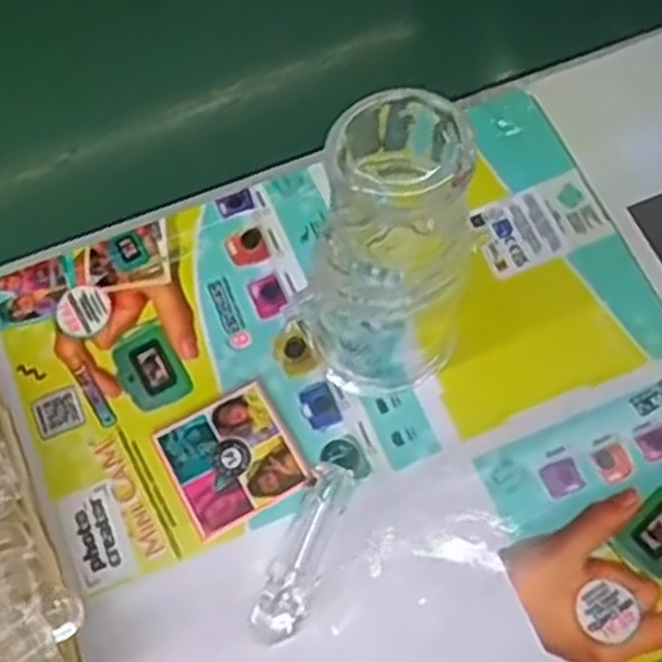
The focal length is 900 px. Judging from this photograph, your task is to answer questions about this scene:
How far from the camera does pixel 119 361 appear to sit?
47.5 centimetres

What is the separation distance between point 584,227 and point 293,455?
20.6 centimetres

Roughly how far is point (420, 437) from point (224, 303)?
12.8cm

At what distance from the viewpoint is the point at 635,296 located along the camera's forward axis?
485 millimetres

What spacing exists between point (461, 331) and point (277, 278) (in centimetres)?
10.5

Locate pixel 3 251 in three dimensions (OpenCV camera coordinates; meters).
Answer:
(-0.381, -0.092, 1.052)

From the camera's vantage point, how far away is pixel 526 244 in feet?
1.641

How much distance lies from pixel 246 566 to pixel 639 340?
0.768ft

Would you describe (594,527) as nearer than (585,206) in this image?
Yes

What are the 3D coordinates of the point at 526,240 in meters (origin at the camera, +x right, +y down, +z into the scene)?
(0.109, -0.051, 0.502)

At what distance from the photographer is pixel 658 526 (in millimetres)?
439

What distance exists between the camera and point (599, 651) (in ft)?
1.361

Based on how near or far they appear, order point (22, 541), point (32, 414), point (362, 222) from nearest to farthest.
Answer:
point (362, 222) < point (22, 541) < point (32, 414)

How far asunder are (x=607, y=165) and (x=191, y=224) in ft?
0.945

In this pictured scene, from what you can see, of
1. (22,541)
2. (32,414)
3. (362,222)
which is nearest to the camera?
(362,222)

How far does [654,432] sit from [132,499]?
0.871 ft

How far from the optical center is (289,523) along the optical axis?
439mm

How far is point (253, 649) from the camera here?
0.419m

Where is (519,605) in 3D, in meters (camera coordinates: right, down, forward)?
(0.089, 0.130, 0.425)

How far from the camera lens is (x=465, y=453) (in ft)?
1.485

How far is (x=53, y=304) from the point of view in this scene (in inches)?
19.19

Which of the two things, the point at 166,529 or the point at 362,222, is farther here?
the point at 166,529

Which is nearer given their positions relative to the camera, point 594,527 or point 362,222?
point 362,222
